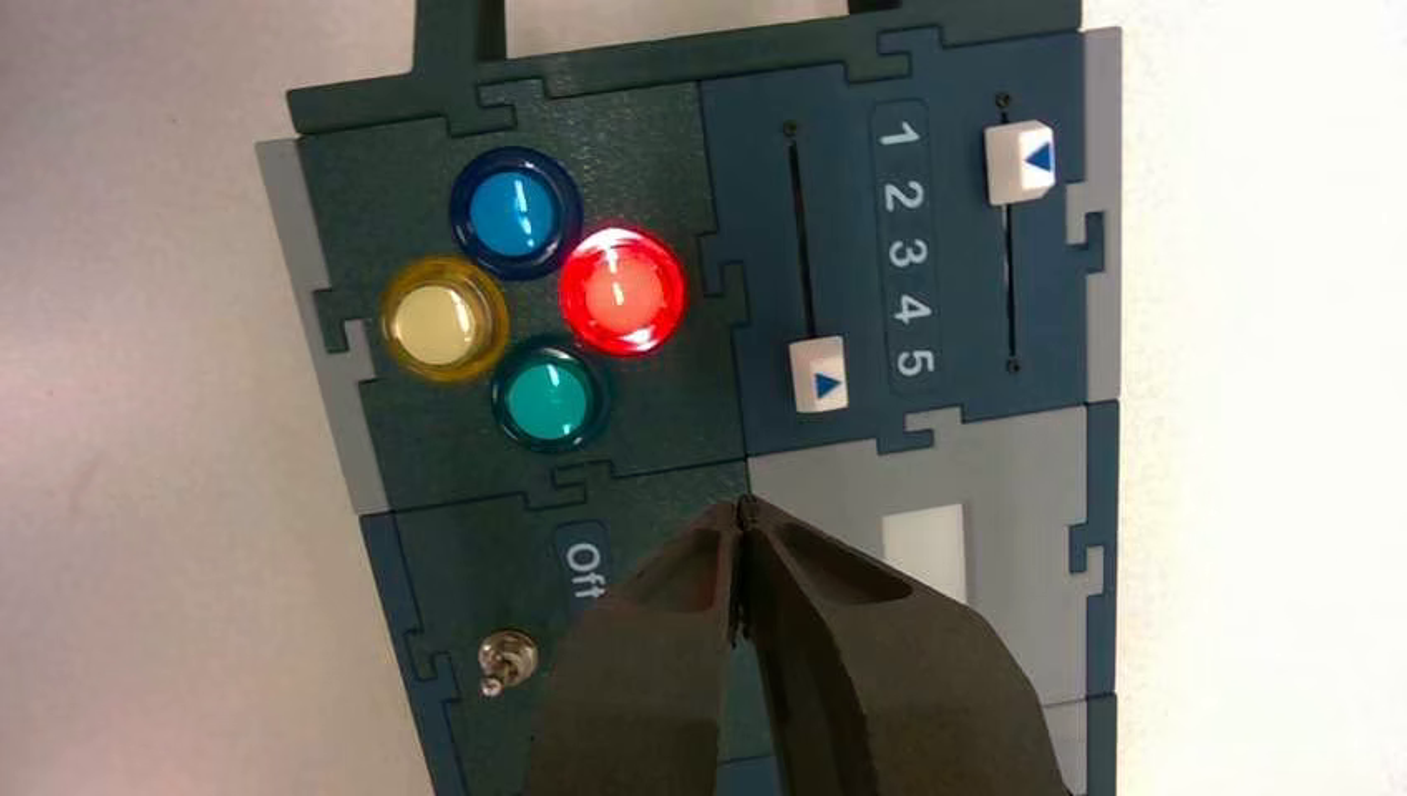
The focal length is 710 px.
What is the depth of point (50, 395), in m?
0.269
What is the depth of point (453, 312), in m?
0.178
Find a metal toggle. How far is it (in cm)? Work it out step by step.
Location: (505, 662)
Opposite edges: (508, 630), (508, 689)
Size in the image = 689 - 630 = 59 px
True size: about 1.8 cm
Depth = focal length * true size / size in the image = 710 * 1.8 / 59 = 21.7 cm
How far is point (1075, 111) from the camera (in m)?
0.184
